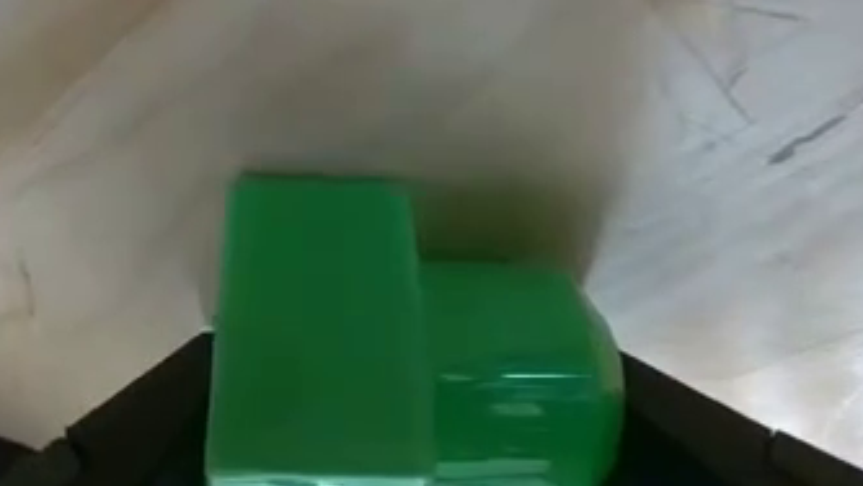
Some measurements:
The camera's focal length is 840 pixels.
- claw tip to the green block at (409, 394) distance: 1.5 in
